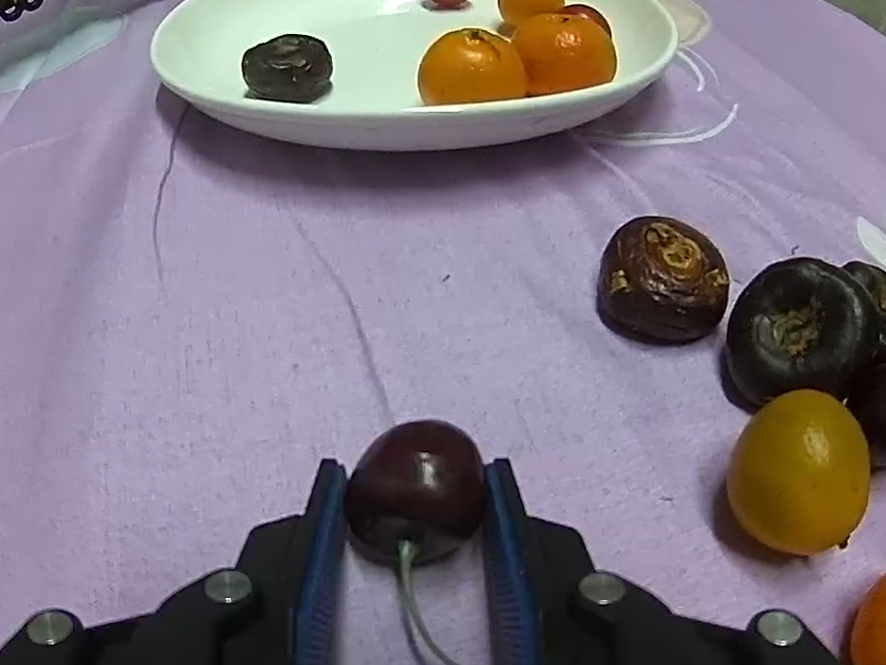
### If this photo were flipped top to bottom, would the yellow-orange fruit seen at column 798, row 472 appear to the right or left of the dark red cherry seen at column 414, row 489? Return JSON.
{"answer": "right"}

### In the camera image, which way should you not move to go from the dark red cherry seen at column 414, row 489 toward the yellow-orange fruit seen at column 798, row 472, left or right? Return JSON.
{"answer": "left"}

